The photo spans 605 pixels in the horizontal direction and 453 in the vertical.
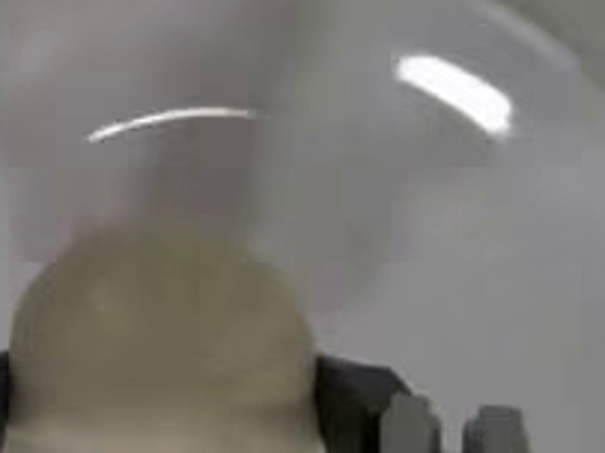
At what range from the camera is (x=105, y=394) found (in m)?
0.217

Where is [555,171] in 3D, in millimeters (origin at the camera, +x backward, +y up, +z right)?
(-314, 17, 74)

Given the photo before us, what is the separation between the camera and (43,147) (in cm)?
28.3

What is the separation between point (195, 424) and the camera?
21.9 cm

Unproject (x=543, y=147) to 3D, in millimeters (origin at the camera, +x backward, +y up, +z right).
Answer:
(-313, 25, 71)

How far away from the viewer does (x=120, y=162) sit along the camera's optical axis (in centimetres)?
29.2

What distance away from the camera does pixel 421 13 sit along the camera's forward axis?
0.298 meters

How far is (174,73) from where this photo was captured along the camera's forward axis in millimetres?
289

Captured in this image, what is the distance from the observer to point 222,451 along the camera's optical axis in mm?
221

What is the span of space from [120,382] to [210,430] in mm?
22

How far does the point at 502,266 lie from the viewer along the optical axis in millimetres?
319

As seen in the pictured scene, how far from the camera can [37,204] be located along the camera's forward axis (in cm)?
28.7

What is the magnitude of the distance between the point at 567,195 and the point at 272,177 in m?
0.089

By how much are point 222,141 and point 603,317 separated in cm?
12.9

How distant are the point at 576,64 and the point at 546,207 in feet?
0.144

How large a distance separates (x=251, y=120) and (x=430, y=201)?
61mm

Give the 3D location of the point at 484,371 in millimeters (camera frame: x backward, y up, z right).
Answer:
(-325, -44, 54)
